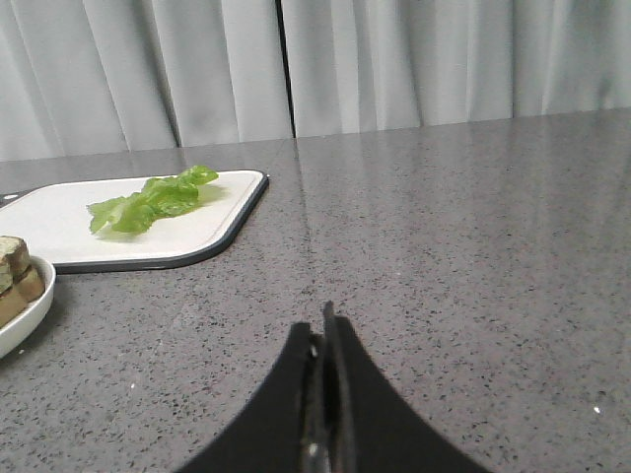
**Does the plate @ (18, 329) appear on the left or right relative to the tool tip?**
Should be left.

**How far forward, along the gripper's axis, is the plate @ (18, 329) from the tips of the jaws (cm)?**
About 15.4 cm along the axis.

